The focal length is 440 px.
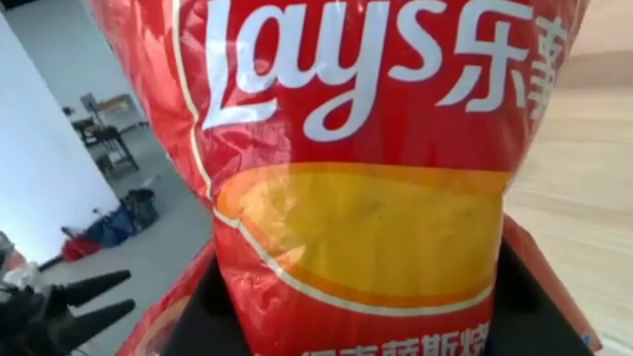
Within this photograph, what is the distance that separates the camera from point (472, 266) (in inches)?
2.60

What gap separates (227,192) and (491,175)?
0.128 ft

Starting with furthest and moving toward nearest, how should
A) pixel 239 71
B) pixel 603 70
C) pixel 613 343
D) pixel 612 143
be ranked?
pixel 603 70 > pixel 612 143 > pixel 613 343 > pixel 239 71

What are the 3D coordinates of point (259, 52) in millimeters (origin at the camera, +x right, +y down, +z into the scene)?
(-7, -16, 59)

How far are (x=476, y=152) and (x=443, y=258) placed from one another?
0.053 feet

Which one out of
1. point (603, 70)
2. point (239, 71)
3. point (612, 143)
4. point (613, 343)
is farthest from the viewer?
point (603, 70)

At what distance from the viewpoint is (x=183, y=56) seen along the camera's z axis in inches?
2.46

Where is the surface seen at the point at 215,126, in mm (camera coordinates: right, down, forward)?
(-14, -7, 63)

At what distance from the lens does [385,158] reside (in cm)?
6.0

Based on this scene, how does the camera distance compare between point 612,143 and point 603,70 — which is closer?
point 612,143

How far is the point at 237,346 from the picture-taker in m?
0.07

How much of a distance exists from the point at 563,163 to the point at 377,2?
0.41m

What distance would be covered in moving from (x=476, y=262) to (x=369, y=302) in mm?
18

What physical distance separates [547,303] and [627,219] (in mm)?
284

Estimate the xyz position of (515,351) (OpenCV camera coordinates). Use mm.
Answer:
(33, 29, 71)

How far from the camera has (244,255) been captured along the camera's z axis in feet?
0.21

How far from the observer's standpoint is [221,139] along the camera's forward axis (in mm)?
63

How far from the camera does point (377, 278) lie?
0.06 meters

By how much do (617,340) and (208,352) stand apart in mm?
246

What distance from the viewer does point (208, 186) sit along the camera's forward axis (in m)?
0.07

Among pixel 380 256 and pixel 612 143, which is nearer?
pixel 380 256

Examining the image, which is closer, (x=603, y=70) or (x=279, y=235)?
(x=279, y=235)

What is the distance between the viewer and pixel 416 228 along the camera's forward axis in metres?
0.06
